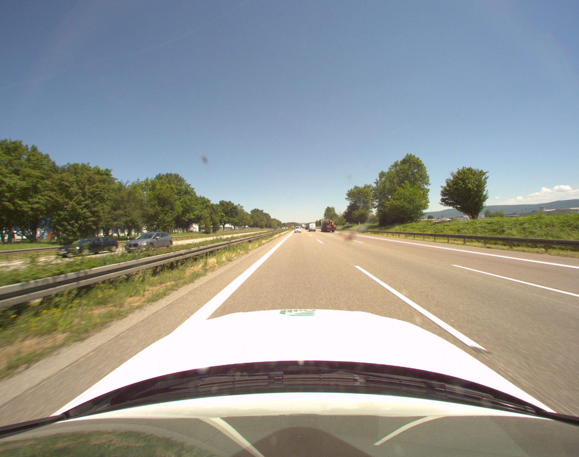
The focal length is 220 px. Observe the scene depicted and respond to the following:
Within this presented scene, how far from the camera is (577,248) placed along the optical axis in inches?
470

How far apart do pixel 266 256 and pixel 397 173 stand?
46718 millimetres

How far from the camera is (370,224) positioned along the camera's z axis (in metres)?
63.3

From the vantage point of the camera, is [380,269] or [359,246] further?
[359,246]

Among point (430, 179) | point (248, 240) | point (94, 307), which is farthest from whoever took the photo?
point (430, 179)

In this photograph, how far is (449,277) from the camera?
6.45m

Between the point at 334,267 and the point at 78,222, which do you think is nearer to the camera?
the point at 334,267

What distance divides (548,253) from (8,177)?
49971 millimetres

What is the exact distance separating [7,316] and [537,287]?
10.2 metres

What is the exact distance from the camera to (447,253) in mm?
11878

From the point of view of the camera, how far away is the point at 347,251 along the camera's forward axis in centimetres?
1350

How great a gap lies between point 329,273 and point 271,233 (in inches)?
1093

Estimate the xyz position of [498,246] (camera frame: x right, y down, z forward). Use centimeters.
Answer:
(1451, 126, 1519)

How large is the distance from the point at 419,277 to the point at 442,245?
42.7 ft

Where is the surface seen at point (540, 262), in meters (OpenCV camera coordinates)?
(10.16, 1.35, 8.83)

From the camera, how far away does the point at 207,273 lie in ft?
25.3

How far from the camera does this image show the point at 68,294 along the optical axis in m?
3.66

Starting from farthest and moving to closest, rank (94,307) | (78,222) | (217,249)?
(78,222) > (217,249) > (94,307)

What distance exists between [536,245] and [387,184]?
121ft

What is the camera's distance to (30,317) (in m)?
3.53

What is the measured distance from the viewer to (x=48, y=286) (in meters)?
3.85

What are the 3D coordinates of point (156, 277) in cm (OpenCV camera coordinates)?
(-388, 141, 665)

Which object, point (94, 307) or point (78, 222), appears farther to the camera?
point (78, 222)
